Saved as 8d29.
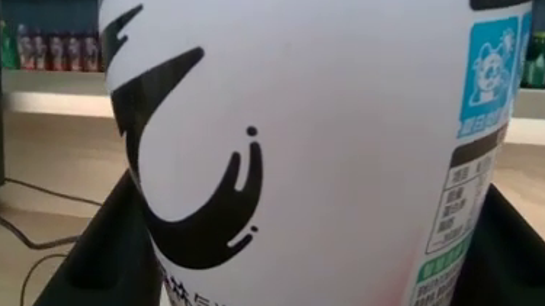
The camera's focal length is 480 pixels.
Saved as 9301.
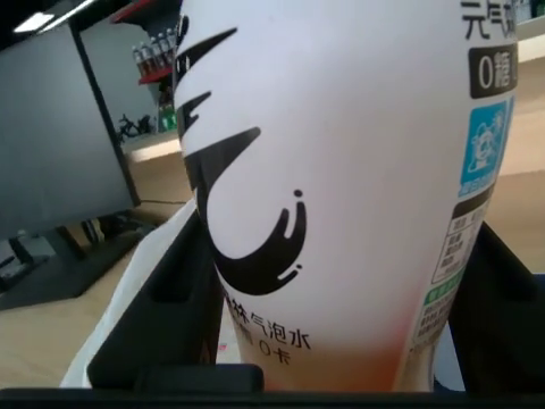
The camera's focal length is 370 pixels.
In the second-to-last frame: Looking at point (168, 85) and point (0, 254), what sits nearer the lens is point (168, 85).
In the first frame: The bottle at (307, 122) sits six centimetres from the camera.
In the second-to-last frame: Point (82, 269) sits eight centimetres from the camera.
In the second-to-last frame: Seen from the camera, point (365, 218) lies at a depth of seven centimetres.
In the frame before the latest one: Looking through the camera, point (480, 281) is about nine centimetres away.
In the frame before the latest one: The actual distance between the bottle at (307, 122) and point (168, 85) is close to two centimetres.
